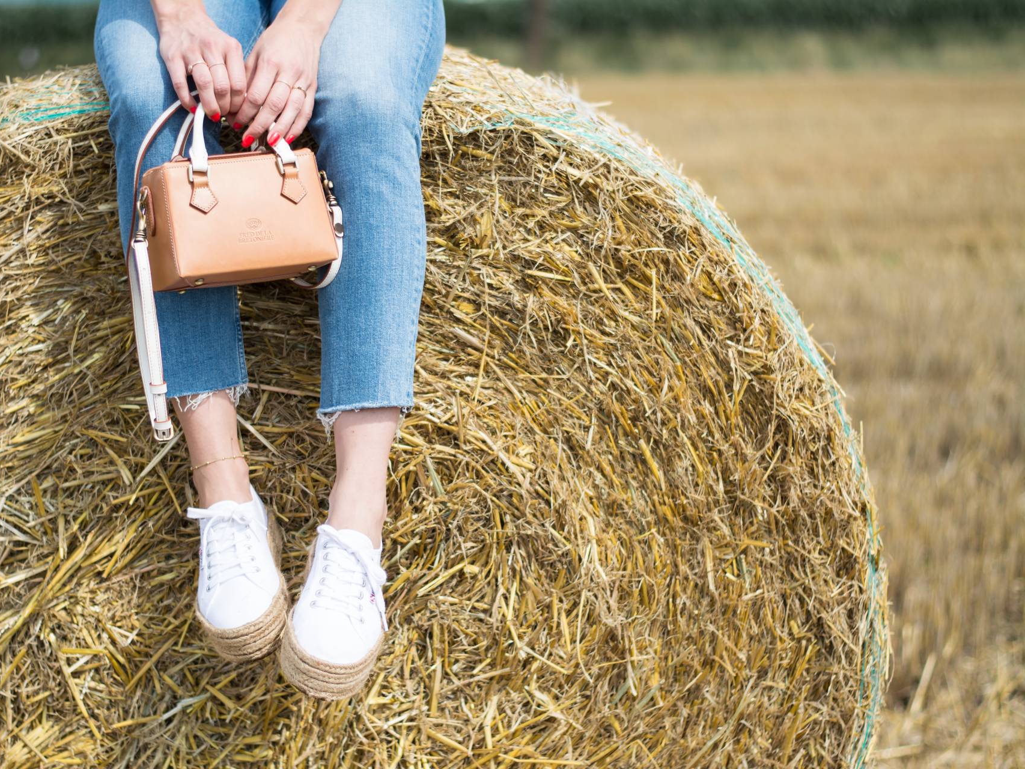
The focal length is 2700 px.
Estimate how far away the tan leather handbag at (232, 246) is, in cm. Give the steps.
Edge pixels: (195, 108), (171, 437)
Physical span ≈ 34.4 cm
Span in the image = √((195 − 171)² + (437 − 108)²) = 330 px
Depth = focal length × physical span ÷ span in the image = 2700 × 34.4 ÷ 330 = 281.5 cm
